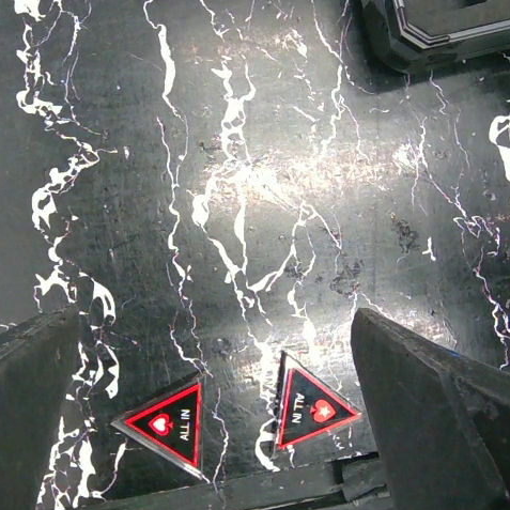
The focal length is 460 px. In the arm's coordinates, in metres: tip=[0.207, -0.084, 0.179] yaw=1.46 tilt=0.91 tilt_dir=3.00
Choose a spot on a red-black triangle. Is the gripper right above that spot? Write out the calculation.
Red-black triangle: pixel (314, 411)
Spot straight below the gripper: (207, 294)
Gap right in the image ~ 0.071 m
Gap up in the image ~ -0.079 m
Image right, in the arm's axes = (cos(yaw), sin(yaw)) = (cos(1.46), sin(1.46)) = (0.111, 0.994)
Image up, in the arm's axes = (-sin(yaw), cos(yaw)) = (-0.994, 0.111)
Move = gap right * image right + gap up * image up = 0.071 * (0.111, 0.994) + (-0.079) * (-0.994, 0.111) = (0.086, 0.062) m
Goal = tip + move = (0.207, -0.084) + (0.086, 0.062) = (0.293, -0.022) m
Distance to move = sqrt(0.086**2 + 0.062**2) = 0.106 m
Lined up (within 0.02 m)? 0.106 >= 0.02, so no
